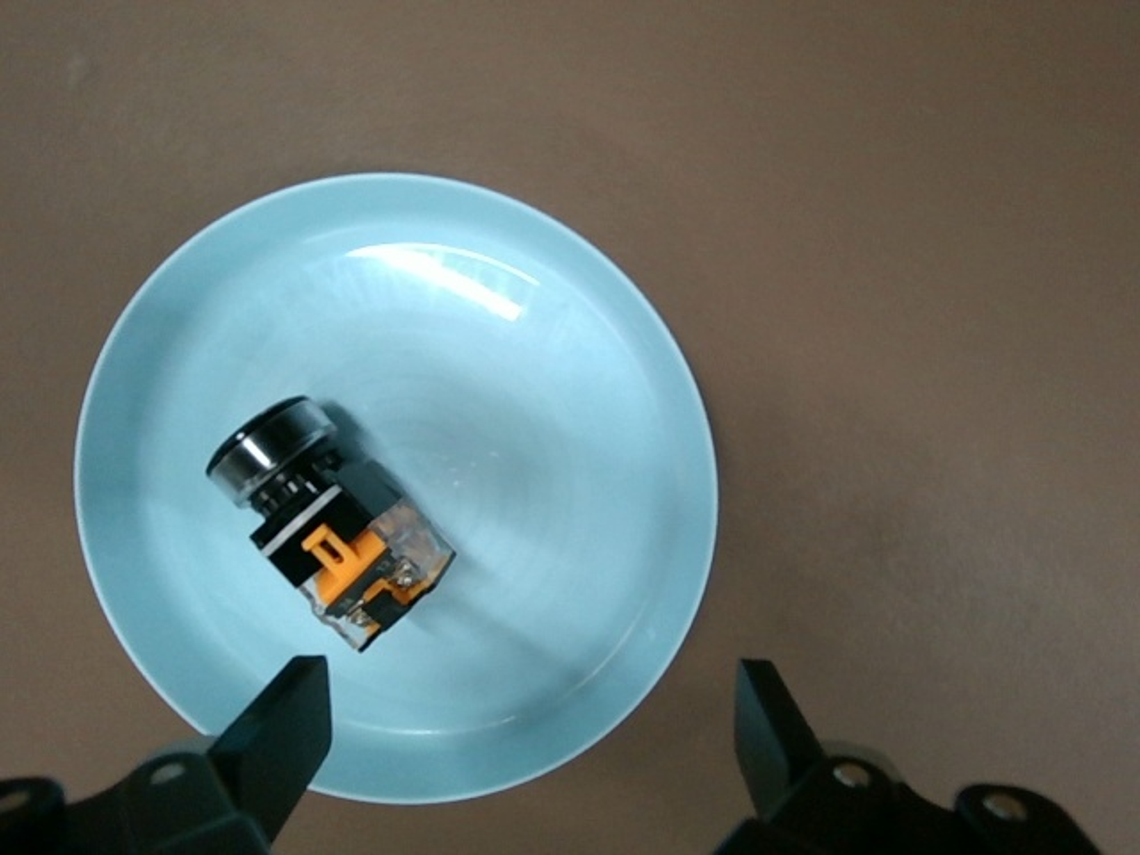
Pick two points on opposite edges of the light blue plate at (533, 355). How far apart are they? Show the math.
True size ≈ 18.7 cm
Edges: (109, 340), (687, 633)
Size in the image = sqrt((687 - 109)^2 + (633 - 340)^2) = 648 px
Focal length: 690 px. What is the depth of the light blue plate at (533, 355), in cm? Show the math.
Depth = focal length * true size / size in the image = 690 * 18.7 / 648 = 19.9 cm
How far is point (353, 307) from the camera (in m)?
0.207
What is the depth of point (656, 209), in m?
0.206
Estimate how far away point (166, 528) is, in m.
0.213
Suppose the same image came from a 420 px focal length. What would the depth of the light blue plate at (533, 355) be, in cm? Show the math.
Depth = focal length * true size / size in the image = 420 * 18.7 / 648 = 12.1 cm
